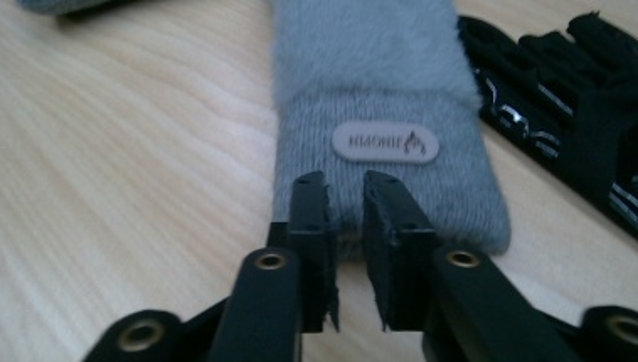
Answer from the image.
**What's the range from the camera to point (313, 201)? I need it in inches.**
3.4 in

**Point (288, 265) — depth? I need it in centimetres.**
6.8 cm

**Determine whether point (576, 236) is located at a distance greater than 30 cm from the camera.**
No

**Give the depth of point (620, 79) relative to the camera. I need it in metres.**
0.167 m

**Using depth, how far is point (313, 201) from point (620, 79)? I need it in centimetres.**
16.8 cm

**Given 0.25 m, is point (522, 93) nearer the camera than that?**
Yes

